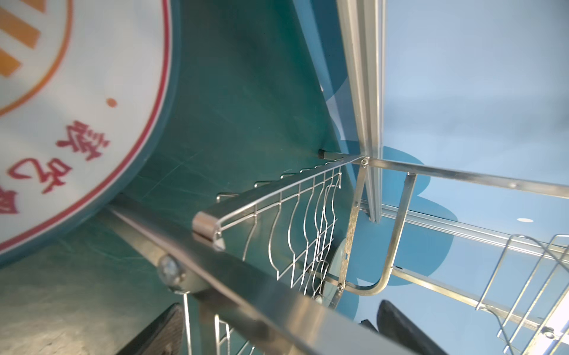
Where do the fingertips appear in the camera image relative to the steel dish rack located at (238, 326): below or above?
above

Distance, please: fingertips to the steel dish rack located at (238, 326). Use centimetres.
3.0cm

